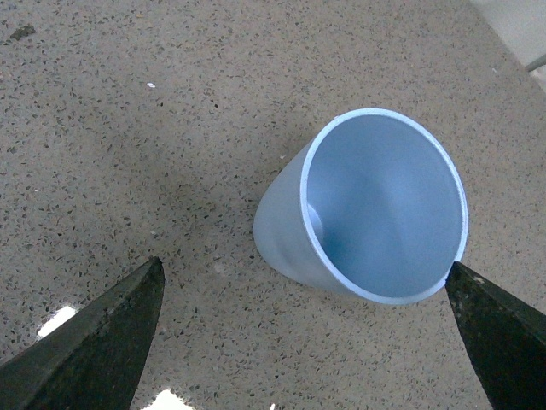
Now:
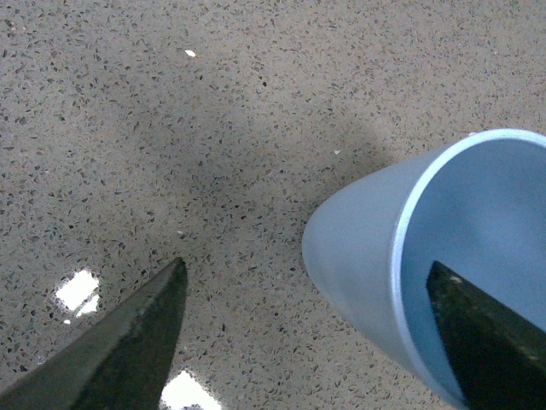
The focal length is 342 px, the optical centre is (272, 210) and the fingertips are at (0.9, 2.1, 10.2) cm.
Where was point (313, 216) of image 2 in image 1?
[257, 209]
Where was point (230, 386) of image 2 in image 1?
[206, 359]
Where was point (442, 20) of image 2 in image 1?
[363, 42]
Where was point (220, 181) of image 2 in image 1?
[184, 188]
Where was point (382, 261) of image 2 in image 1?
[300, 228]
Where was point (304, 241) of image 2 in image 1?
[254, 230]
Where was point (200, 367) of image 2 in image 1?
[179, 345]
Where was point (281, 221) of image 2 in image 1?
[239, 218]
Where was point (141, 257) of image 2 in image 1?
[121, 255]
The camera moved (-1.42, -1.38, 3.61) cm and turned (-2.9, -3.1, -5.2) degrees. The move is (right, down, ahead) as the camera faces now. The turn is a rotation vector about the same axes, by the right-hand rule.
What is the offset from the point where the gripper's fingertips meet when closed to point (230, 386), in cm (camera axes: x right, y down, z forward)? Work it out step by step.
In image 1: (206, 359)
Lens distortion: small
With the camera's turn undone = (206, 359) rotated by (2.9, 3.1, 5.2) degrees = (214, 332)
Parallax in y = 332 - 386 = -54 px
Pixels from centre = 332 - 210 = 122 px
Depth = (focal length · move down - pixels from centre · move ahead) / parallax = (342 · (-1.38) - 122 · 3.61) / (-54) = (-471.96 - 440.42) / (-54) = -912.38 / (-54) = 16.9 cm
Right of the camera = (x - centre x) · depth / focal length = (230 - 272) · 16.9 / 342 = -2.1 cm
Down from the camera = (y - centre y) · depth / focal length = (386 - 210) · 16.9 / 342 = 8.7 cm
Offset = (right, down, depth) - fingertips = (-2.1, 8.7, 16.9) - (0.9, 2.1, 10.2) = (-3.0, 6.6, 6.7) cm
Is that point where the fingertips would close? no
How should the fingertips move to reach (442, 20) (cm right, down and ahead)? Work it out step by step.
In image 1: (363, 42)
Lens distortion: small
With the camera's turn undone = (363, 42) rotated by (2.9, 3.1, 5.2) degrees = (402, 27)
Parallax in x = 402 - 442 = -40 px
Pixels from centre = 402 - 272 = 130 px
Depth = (focal length · move right - pixels from centre · move ahead) / parallax = (342 · (-1.42) - 130 · 3.61) / (-40) = (-485.64 - 469.3) / (-40) = -954.94 / (-40) = 23.9 cm
Right of the camera ≈ 12.0 cm
Down from the camera ≈ -13.5 cm
Offset = (right, down, depth) - fingertips = (12.0, -13.5, 23.9) - (0.9, 2.1, 10.2) = (11.1, -15.6, 13.7) cm
Is that point where the fingertips would close? no
